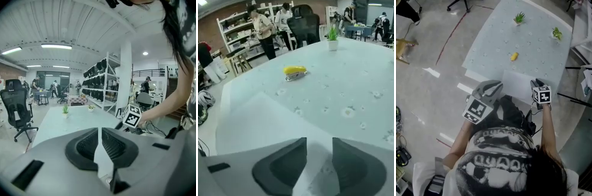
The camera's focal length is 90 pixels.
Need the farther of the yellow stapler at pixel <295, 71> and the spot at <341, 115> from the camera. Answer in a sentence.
Checking the yellow stapler at pixel <295, 71> against the spot at <341, 115>, the farther from the camera turns out to be the yellow stapler at pixel <295, 71>.
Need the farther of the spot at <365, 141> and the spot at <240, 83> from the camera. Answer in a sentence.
Checking the spot at <365, 141> against the spot at <240, 83>, the farther from the camera turns out to be the spot at <240, 83>.
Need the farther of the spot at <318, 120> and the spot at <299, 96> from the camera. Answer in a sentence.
Checking the spot at <318, 120> against the spot at <299, 96>, the farther from the camera turns out to be the spot at <299, 96>.
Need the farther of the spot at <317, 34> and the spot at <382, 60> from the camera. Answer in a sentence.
Checking the spot at <317, 34> against the spot at <382, 60>, the farther from the camera turns out to be the spot at <317, 34>.
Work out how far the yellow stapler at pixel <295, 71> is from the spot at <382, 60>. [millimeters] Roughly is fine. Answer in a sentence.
The straight-line distance between the yellow stapler at pixel <295, 71> and the spot at <382, 60> is 320 mm.
